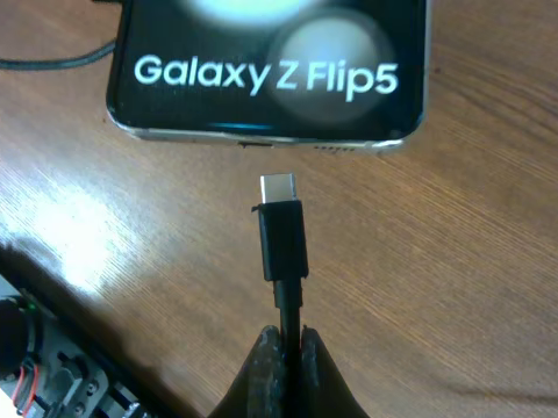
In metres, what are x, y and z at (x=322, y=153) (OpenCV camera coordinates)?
(0.036, -0.045, 0.309)

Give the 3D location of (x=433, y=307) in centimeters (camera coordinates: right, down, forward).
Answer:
(11.1, 7.1, 26.7)

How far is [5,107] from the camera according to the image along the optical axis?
40.8 cm

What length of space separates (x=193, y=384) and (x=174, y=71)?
28.0 cm

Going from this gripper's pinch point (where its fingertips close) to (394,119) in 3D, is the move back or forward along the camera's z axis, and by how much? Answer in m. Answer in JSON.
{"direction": "back", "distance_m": 0.018}

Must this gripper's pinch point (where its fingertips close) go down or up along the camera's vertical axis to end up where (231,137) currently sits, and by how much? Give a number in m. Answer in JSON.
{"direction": "up", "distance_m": 0.050}

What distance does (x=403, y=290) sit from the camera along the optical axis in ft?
0.900

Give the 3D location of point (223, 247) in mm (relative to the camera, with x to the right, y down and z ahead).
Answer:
(-45, 32, 316)

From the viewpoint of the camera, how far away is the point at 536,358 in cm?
24.6

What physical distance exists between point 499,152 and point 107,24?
39.0cm

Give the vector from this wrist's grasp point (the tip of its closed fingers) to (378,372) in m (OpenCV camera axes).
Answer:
(0.068, 0.083, 0.174)

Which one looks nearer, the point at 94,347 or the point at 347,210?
the point at 347,210

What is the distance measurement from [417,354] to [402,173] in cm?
13.4

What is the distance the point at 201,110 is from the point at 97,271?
0.309m

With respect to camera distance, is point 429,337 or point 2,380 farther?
point 2,380

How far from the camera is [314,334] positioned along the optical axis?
87 millimetres

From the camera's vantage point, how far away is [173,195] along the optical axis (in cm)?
33.7

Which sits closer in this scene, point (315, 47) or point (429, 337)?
point (315, 47)

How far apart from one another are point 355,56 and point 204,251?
262mm

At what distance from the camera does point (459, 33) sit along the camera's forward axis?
0.977 ft

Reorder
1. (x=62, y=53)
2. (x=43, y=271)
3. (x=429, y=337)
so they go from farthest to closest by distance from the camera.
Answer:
(x=62, y=53), (x=43, y=271), (x=429, y=337)

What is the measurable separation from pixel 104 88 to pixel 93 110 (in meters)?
0.024

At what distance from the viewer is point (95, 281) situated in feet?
1.121

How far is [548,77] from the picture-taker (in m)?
0.274

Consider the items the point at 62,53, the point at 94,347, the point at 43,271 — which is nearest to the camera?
the point at 94,347

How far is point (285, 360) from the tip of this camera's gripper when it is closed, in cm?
1.3

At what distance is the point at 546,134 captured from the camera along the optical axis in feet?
0.877
